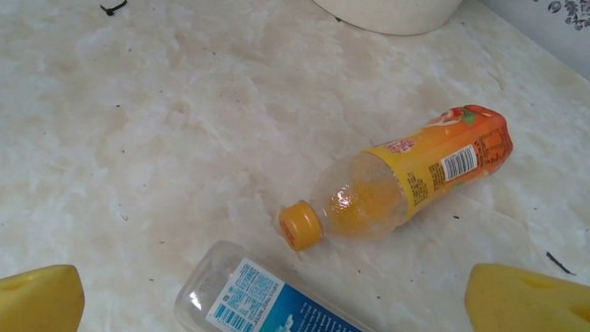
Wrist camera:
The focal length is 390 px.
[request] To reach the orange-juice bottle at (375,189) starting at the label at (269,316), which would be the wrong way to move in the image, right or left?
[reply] left
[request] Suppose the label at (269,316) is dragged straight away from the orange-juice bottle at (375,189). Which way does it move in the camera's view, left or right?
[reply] left
